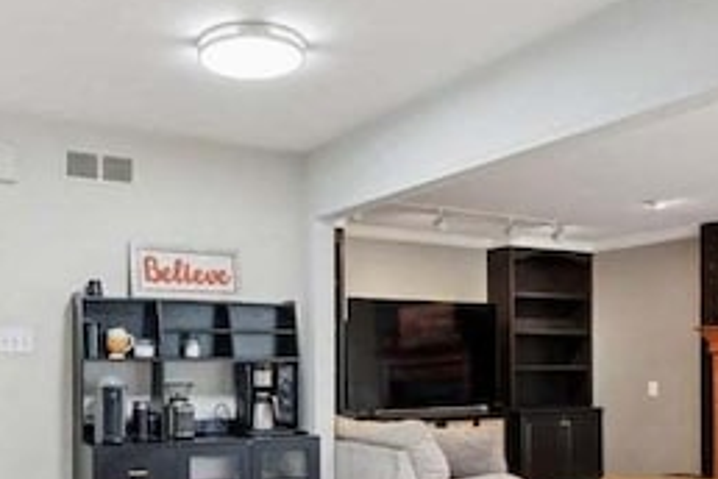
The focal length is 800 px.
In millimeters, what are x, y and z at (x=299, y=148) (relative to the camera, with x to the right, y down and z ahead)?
(-372, -506, 4803)

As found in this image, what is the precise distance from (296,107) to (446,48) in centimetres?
93

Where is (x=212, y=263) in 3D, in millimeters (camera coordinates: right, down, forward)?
(-834, 145, 4475)

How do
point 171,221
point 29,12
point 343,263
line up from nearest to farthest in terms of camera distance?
point 29,12 → point 171,221 → point 343,263

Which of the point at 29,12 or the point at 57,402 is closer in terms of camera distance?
the point at 29,12

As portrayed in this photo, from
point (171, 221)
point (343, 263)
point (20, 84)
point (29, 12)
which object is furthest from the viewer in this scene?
point (343, 263)

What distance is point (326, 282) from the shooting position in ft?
15.8

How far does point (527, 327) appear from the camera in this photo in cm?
794

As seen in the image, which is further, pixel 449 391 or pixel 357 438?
pixel 449 391

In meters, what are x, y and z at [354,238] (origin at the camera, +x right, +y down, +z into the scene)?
(-0.07, 0.02, 7.28)

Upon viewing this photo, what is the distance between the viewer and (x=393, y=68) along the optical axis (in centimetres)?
356

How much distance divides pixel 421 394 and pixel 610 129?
4.56 meters

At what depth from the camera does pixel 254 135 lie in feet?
14.7

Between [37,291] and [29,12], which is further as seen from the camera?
[37,291]

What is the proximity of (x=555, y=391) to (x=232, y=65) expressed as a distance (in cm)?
606

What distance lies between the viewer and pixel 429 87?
3.82 m

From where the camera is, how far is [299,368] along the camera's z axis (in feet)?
15.2

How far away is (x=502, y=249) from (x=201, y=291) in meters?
4.22

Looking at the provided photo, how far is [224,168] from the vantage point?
4623mm

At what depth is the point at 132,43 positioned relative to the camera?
3.17 metres

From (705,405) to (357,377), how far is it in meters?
3.14

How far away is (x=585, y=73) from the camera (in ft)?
10.2

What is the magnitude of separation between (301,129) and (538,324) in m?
4.41
